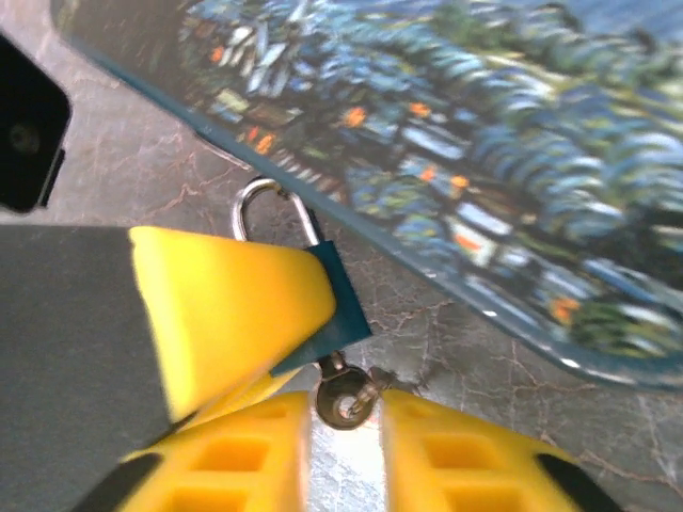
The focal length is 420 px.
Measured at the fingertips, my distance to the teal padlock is 2 cm.
